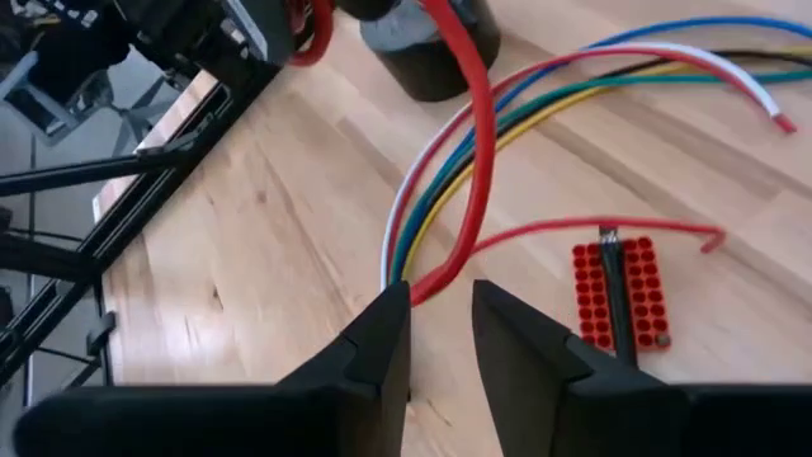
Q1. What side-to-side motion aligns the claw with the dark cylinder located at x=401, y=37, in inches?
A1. 0.5in to the left

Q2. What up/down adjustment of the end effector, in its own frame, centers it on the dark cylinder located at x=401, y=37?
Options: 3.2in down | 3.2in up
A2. 3.2in up

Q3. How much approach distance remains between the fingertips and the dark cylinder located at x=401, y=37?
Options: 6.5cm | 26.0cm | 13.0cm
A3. 26.0cm

